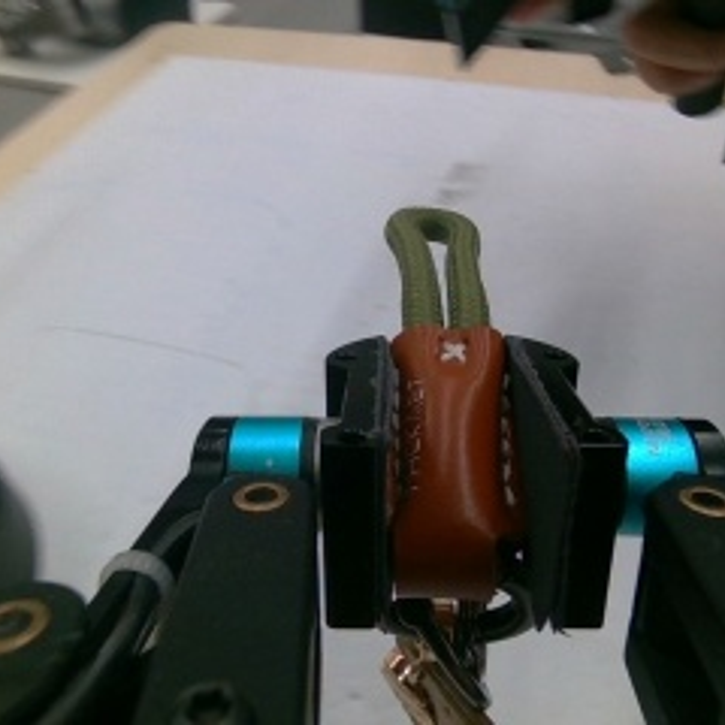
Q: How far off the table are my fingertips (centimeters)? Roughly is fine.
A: 15 centimeters
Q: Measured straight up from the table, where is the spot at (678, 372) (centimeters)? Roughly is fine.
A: 0 centimeters
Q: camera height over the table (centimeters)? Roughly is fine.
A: 24 centimeters
